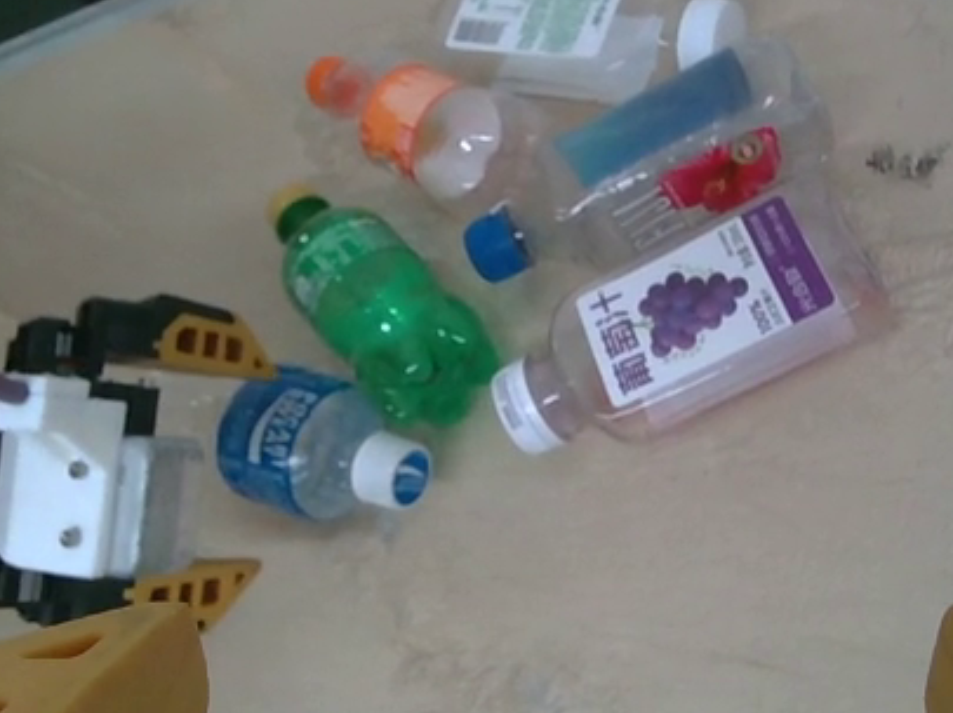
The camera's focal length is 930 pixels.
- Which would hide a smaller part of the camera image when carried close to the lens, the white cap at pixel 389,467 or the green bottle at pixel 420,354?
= the white cap
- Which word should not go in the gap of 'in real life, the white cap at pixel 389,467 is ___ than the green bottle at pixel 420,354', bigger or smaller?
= bigger
